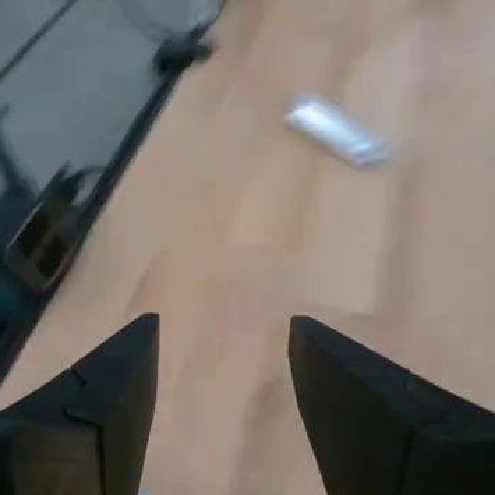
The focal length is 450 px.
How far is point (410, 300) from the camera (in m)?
0.235
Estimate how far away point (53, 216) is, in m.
0.290
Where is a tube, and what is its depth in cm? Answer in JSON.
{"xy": [338, 133], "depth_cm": 30.9}
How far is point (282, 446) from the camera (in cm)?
20.8
